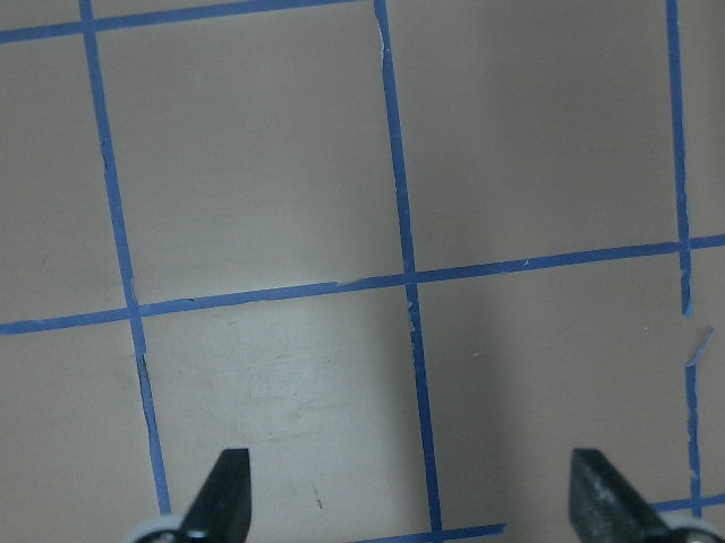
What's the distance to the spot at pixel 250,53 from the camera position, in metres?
~0.437 metres
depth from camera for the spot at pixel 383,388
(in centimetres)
~46.8 centimetres
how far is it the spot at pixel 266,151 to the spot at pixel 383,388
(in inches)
~9.1 inches
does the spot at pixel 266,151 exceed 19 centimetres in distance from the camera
yes
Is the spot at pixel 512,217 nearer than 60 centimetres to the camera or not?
yes
